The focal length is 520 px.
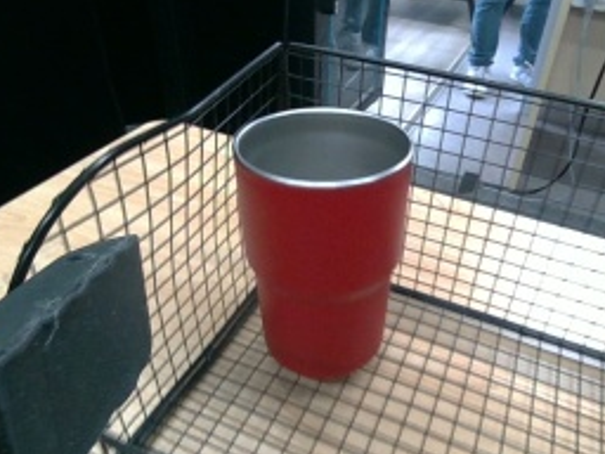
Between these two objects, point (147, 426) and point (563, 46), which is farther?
point (563, 46)

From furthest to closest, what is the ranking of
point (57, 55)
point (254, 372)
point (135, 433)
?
point (57, 55)
point (254, 372)
point (135, 433)

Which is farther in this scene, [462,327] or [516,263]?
[516,263]

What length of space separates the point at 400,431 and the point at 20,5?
1172 mm

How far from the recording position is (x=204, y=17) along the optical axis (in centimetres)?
137.1

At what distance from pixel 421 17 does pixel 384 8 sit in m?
1.52

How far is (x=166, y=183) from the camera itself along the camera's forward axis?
0.48 metres

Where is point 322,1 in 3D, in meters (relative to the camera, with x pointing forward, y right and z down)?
(1.335, 0.055, -0.591)

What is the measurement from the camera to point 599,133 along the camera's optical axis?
1779mm

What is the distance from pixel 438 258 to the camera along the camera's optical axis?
383 millimetres

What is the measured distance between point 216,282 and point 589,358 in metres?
0.25

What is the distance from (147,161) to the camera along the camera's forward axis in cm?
50.8

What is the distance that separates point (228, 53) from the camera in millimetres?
1399

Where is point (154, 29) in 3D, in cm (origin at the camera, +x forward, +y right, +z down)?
(137.6, -38.1, -51.6)

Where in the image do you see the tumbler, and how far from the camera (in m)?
(324, 244), 0.225 m

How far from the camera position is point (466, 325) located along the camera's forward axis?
1.090 feet

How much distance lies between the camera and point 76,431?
7.1 centimetres

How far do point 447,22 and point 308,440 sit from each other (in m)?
3.24
